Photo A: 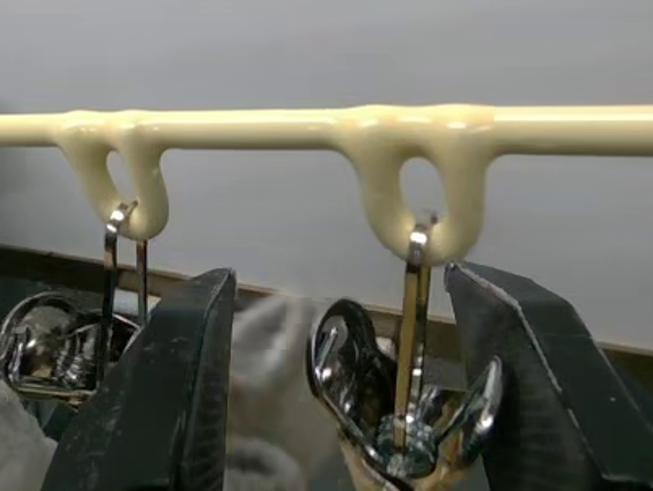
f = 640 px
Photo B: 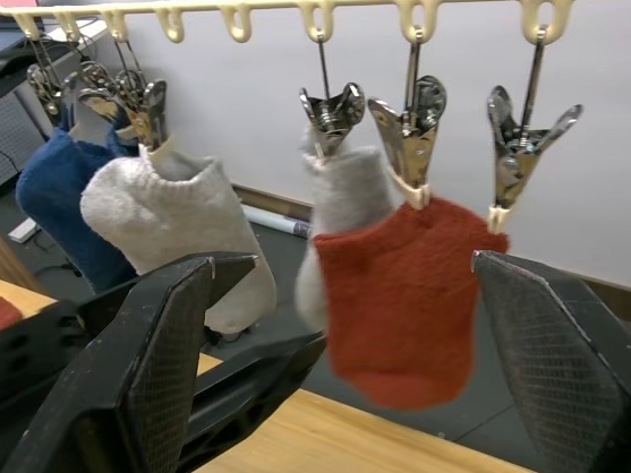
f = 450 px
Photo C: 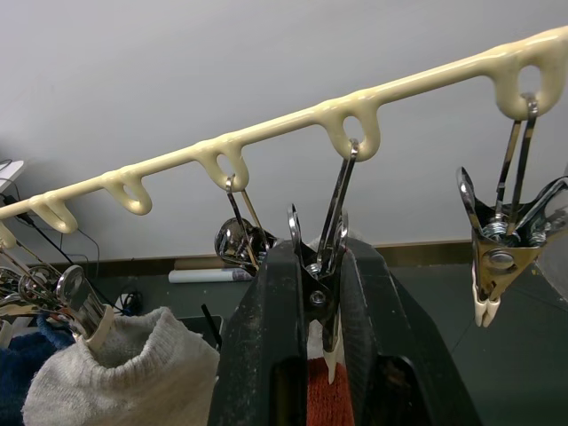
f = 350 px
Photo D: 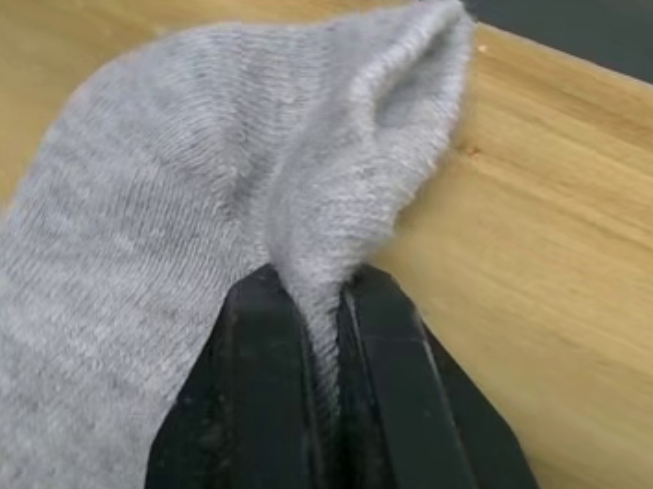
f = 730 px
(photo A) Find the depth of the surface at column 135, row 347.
~0.075m
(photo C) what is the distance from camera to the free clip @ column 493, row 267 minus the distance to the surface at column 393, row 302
~0.058m
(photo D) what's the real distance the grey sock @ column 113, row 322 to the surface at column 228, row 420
~0.039m
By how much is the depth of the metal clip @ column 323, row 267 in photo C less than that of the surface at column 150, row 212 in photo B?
0.145m
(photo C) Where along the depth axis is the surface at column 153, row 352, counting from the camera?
~0.158m
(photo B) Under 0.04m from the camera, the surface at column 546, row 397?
no
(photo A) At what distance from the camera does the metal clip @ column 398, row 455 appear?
~0.093m
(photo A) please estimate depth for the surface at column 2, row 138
~0.120m
